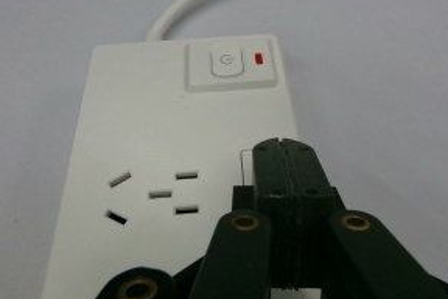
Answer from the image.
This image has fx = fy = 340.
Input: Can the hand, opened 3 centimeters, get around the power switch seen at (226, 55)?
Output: yes
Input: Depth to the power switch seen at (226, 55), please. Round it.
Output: 14 centimeters
